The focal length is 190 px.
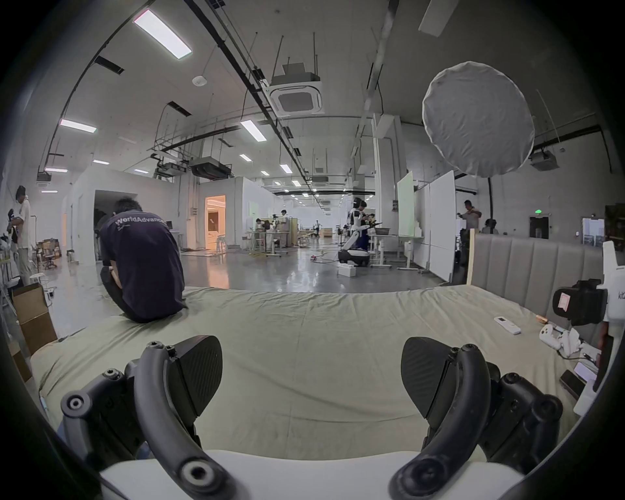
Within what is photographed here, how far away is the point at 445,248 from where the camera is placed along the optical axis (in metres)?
2.525

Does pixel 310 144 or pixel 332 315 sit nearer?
pixel 332 315

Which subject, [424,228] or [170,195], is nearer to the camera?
[424,228]

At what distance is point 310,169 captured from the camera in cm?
772.7

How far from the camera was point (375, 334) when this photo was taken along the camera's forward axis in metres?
0.567

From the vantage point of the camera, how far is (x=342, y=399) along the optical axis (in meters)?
0.307

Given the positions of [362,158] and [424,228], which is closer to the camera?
[424,228]

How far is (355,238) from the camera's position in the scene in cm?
405.6

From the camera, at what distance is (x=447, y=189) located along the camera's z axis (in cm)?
234.1

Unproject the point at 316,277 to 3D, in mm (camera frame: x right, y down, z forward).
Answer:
(72, 479, 3320)

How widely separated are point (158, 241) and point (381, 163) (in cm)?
641.2

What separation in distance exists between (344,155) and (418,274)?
6183mm

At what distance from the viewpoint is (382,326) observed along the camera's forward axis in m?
0.623

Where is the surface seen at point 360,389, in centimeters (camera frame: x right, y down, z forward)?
(10.8, 31.3, 33.5)

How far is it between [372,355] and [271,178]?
820.7cm

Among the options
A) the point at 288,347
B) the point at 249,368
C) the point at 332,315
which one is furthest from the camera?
the point at 332,315

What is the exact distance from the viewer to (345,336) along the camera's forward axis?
0.575 metres

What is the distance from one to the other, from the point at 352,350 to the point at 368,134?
742.6 cm

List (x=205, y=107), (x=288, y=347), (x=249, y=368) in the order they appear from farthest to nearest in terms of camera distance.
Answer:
(x=205, y=107), (x=288, y=347), (x=249, y=368)

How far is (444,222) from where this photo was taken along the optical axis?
100.21 inches

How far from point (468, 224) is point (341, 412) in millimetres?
4876

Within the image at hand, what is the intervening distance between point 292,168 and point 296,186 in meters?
0.851

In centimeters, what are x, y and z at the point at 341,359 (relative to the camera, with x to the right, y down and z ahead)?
(7.9, 29.9, 45.2)
